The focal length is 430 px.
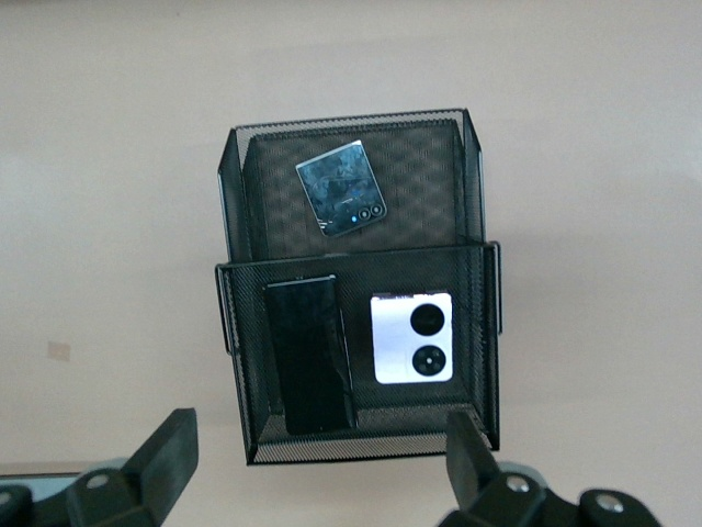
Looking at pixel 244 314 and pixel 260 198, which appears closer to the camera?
pixel 244 314

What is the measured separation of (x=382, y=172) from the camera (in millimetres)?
511

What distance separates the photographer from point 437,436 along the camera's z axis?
429 millimetres

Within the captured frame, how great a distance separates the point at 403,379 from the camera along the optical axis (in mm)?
404

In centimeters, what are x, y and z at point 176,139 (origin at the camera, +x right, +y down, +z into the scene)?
(-21.6, -15.2, 51.2)

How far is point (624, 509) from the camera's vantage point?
0.302 feet

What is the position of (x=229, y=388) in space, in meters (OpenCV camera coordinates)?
(-0.165, 0.163, 0.561)

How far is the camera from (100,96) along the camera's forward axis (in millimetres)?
506

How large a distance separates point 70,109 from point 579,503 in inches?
24.44

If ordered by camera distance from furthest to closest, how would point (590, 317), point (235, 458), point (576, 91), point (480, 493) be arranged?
point (235, 458), point (590, 317), point (576, 91), point (480, 493)

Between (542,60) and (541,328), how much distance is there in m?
0.324

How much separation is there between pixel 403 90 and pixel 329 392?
0.350m

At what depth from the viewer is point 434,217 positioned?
51.9 cm

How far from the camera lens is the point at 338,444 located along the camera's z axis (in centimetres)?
42.9

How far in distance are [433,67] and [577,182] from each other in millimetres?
222

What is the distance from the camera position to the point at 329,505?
0.586 meters

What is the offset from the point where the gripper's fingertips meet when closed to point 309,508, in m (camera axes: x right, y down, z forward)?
(-0.051, 0.280, 0.424)

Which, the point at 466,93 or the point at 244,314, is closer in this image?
the point at 244,314

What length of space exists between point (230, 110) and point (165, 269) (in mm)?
214

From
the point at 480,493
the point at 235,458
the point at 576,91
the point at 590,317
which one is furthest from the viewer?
the point at 235,458

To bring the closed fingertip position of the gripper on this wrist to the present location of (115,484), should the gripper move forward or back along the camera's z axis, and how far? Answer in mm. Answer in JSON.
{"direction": "back", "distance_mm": 58}

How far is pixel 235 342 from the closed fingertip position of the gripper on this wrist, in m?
0.269

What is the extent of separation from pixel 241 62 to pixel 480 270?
0.364 metres

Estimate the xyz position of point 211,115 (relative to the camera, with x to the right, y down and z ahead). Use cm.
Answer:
(-17.1, -17.9, 50.7)

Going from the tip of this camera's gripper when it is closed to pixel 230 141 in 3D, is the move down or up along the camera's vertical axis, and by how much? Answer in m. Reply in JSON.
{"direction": "up", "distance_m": 0.186}

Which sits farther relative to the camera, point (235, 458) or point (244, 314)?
point (235, 458)

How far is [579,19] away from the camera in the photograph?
48.4 cm
